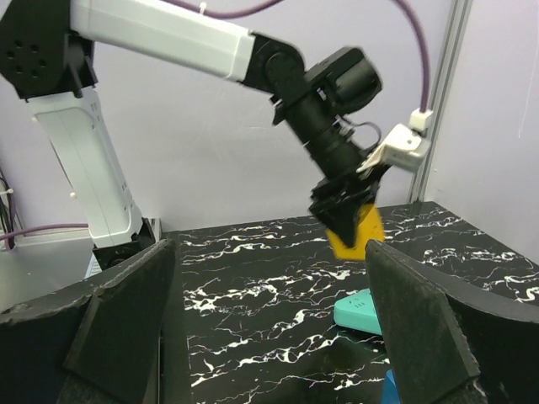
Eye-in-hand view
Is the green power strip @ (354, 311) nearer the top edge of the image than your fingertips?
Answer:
No.
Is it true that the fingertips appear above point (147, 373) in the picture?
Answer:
Yes.
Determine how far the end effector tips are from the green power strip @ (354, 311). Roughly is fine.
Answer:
The green power strip @ (354, 311) is 0.39 meters away.
